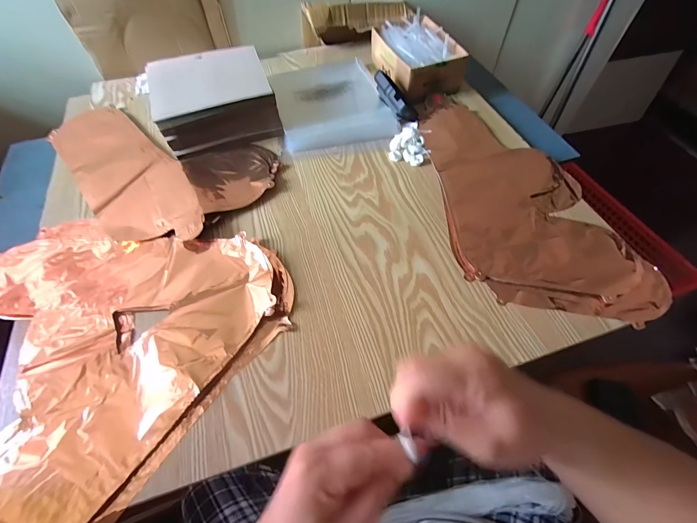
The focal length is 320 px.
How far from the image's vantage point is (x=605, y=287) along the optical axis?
0.40 meters

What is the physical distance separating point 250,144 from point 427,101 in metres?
0.35

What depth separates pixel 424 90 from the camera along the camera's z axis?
2.021ft

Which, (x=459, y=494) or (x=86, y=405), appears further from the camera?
(x=459, y=494)

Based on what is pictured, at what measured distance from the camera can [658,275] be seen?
410 mm

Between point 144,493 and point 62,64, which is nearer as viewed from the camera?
point 144,493

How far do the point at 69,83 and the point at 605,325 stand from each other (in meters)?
1.35

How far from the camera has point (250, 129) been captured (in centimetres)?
58.9

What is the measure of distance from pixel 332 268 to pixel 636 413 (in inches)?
27.76

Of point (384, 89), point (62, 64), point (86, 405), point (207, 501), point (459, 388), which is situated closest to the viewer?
point (459, 388)

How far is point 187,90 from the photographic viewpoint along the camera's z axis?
1.743 ft

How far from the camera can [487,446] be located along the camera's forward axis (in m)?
0.18

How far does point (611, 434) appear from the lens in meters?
0.24

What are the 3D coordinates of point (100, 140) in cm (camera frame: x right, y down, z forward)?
(-46.3, -22.6, 60.1)

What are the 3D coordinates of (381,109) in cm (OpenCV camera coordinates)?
(6.2, -29.0, 60.9)

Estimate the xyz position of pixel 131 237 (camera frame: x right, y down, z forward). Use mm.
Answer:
(-316, -36, 469)

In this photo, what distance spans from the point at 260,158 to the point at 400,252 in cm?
30.2

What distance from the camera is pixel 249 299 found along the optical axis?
1.328 feet

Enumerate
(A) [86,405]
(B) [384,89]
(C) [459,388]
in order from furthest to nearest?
(B) [384,89] → (A) [86,405] → (C) [459,388]

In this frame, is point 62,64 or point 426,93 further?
point 62,64

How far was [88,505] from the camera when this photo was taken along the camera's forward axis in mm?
299

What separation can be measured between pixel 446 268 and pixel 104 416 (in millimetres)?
430

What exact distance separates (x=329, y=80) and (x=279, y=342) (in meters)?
0.55
